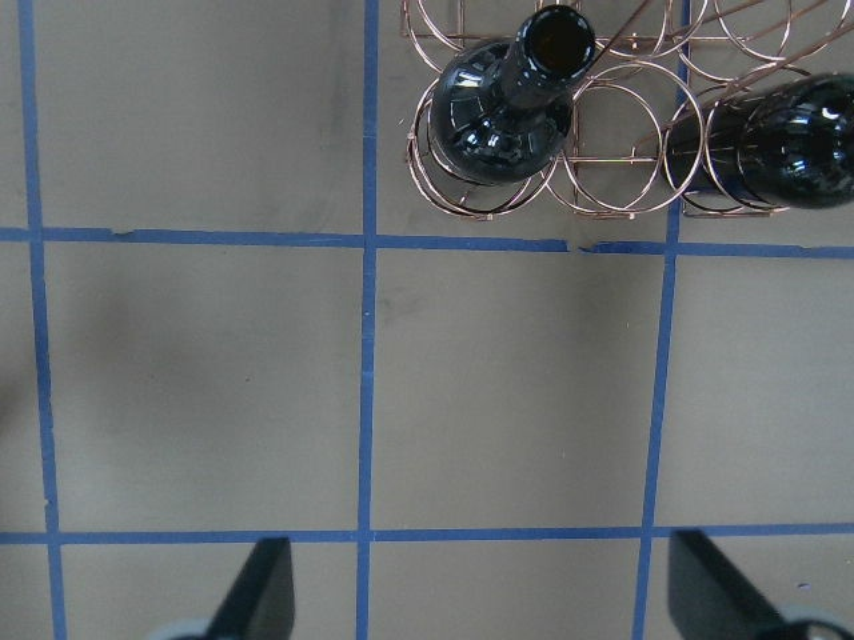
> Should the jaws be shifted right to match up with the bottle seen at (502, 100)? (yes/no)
yes
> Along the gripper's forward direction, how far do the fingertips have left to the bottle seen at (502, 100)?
About 11.8 centimeters.
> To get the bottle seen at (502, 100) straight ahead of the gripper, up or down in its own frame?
Up.
